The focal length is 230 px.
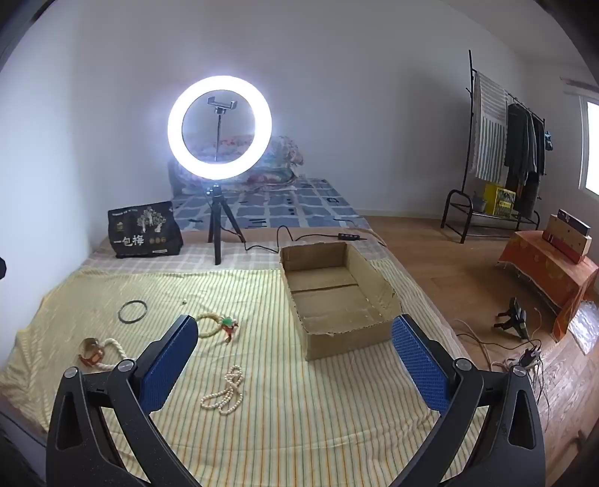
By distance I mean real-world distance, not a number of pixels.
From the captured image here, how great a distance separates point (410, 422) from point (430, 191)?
2.112 m

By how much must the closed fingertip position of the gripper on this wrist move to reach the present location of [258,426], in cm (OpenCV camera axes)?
(-4.6, 18.4, 9.3)

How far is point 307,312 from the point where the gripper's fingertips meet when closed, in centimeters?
29.5

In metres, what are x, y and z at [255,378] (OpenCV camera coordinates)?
(-0.057, 0.185, 0.290)

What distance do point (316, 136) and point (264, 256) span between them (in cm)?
134.3

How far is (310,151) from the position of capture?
1.656 m

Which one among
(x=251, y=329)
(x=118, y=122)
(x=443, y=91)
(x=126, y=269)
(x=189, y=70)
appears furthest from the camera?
(x=443, y=91)

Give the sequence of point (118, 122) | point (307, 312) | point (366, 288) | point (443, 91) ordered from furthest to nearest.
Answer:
point (443, 91) → point (118, 122) → point (366, 288) → point (307, 312)

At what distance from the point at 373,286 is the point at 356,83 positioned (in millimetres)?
1669

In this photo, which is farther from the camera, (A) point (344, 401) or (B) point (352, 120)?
(B) point (352, 120)

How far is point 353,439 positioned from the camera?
0.668 feet

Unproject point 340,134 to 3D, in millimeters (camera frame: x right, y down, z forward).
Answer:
(348, -882, 1595)

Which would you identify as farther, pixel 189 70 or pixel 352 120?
pixel 352 120

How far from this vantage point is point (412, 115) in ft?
4.921

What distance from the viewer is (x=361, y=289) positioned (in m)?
0.466

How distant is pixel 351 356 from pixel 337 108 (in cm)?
170.7

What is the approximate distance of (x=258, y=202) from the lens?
1113mm

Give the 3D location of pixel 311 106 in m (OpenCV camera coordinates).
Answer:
(0.125, -1.054, 1.477)

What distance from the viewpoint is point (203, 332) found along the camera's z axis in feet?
1.184

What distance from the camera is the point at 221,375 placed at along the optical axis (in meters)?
0.288

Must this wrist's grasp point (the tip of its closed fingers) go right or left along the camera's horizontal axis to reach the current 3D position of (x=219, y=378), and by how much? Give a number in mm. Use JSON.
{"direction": "left", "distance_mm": 110}

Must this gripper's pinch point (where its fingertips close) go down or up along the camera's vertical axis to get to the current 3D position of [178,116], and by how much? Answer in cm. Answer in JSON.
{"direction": "up", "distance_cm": 35.6}

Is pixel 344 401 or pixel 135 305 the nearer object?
pixel 344 401

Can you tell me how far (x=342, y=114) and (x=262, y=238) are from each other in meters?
1.363

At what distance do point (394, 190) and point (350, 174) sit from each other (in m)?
0.439

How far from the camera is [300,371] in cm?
30.5

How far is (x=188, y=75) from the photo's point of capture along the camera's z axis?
1137mm
